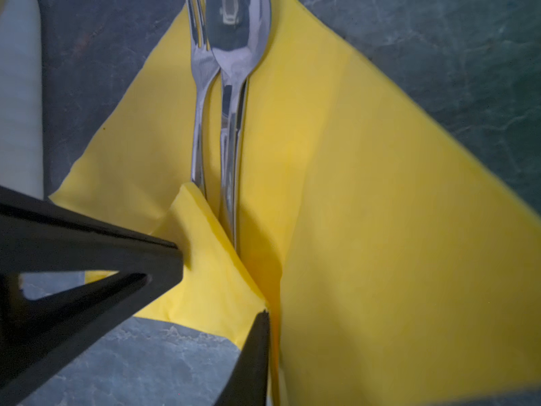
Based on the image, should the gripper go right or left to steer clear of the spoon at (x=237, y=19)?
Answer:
right
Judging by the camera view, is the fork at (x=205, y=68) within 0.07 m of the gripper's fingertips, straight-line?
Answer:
Nope.
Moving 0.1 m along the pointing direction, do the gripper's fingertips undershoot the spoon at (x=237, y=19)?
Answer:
Nope.
